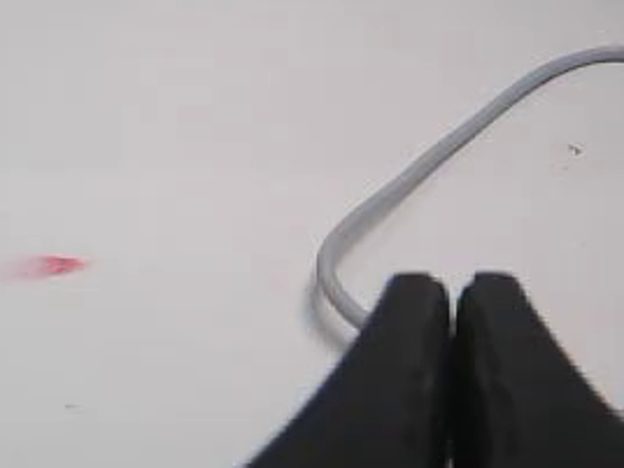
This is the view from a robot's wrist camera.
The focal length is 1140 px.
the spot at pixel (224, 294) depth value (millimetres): 438
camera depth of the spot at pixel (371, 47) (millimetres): 593
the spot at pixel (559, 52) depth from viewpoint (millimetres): 582
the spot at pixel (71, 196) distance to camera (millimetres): 493
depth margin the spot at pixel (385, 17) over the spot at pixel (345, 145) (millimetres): 106
